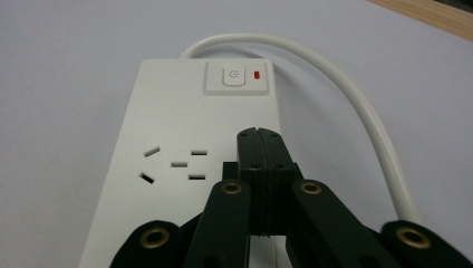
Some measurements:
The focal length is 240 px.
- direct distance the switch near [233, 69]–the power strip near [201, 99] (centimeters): 3
